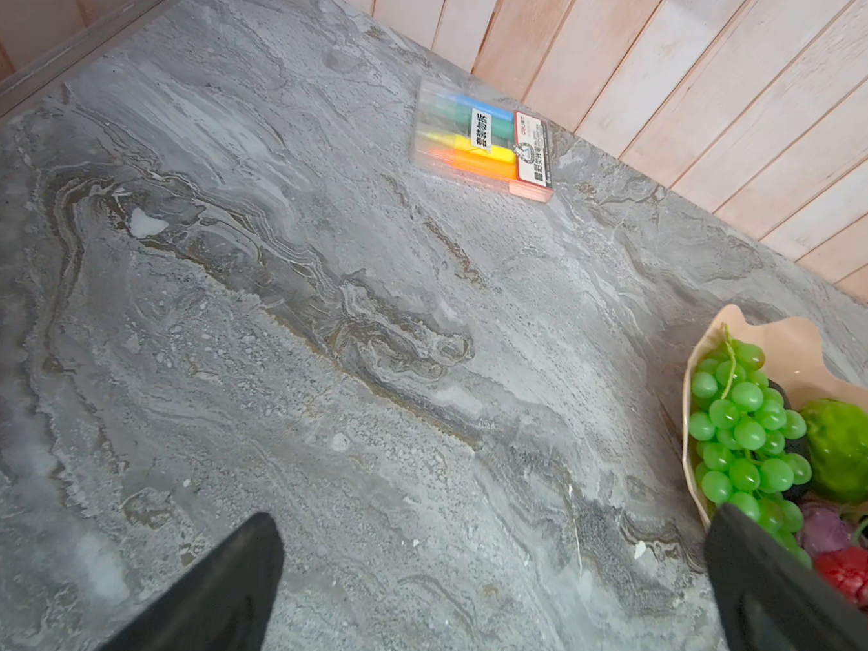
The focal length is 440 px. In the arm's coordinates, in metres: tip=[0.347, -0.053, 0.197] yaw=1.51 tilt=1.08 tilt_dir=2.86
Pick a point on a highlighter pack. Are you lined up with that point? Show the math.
Highlighter pack: at (485, 145)
Where the gripper would land if it went straight down: (367, 559)
Gap right in the image ~ 0.058 m
Gap up in the image ~ 0.305 m
Image right, in the arm's axes = (cos(yaw), sin(yaw)) = (cos(1.51), sin(1.51)) = (0.061, 0.998)
Image up, in the arm's axes = (-sin(yaw), cos(yaw)) = (-0.998, 0.061)
Move = gap right * image right + gap up * image up = 0.058 * (0.061, 0.998) + 0.305 * (-0.998, 0.061) = (-0.301, 0.076) m
Goal = tip + move = (0.347, -0.053) + (-0.301, 0.076) = (0.046, 0.023) m
Length of the move = sqrt((-0.301)**2 + 0.076**2) = 0.310 m
Lined up (within 0.02 m)? 0.310 >= 0.02, so no
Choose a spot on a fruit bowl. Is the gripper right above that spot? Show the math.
Fruit bowl: at (791, 344)
Where the gripper would land if it went straight down: (367, 559)
Gap right in the image ~ 0.324 m
Gap up in the image ~ 0.147 m
Image right, in the arm's axes = (cos(yaw), sin(yaw)) = (cos(1.51), sin(1.51)) = (0.061, 0.998)
Image up, in the arm's axes = (-sin(yaw), cos(yaw)) = (-0.998, 0.061)
Move = gap right * image right + gap up * image up = 0.324 * (0.061, 0.998) + 0.147 * (-0.998, 0.061) = (-0.127, 0.332) m
Goal = tip + move = (0.347, -0.053) + (-0.127, 0.332) = (0.220, 0.279) m
Length of the move = sqrt((-0.127)**2 + 0.332**2) = 0.355 m
Lined up (within 0.02 m)? 0.355 >= 0.02, so no
